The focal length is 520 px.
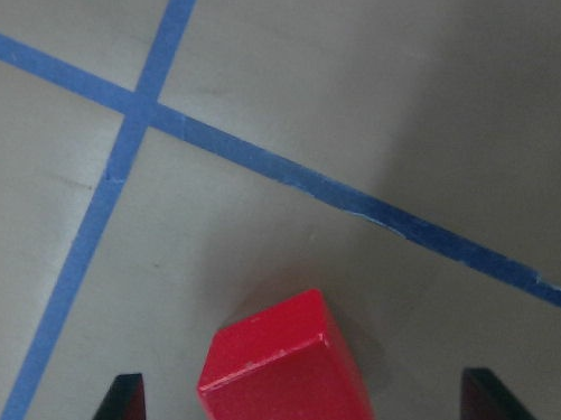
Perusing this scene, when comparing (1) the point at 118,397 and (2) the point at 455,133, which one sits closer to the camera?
(1) the point at 118,397

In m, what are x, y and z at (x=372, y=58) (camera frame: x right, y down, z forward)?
(0.036, -0.059, 0.203)

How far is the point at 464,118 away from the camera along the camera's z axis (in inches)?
8.09

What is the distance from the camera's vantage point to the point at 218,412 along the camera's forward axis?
17.6 centimetres

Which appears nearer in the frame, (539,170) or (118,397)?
(118,397)

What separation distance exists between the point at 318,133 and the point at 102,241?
3.94 inches

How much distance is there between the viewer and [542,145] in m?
0.207

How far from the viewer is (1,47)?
0.663 feet

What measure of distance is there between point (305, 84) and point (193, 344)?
118mm

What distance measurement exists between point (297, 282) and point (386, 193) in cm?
5.2

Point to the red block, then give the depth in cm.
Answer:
[290,392], 17.5 cm

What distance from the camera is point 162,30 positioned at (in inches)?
7.93

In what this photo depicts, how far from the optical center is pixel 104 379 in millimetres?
225

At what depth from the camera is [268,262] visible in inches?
8.50

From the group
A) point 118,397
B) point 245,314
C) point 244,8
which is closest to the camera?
point 118,397

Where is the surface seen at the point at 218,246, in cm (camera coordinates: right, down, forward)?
(-2.6, 1.5, 21.5)

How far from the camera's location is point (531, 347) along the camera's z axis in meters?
0.221

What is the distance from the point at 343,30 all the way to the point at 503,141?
0.076m
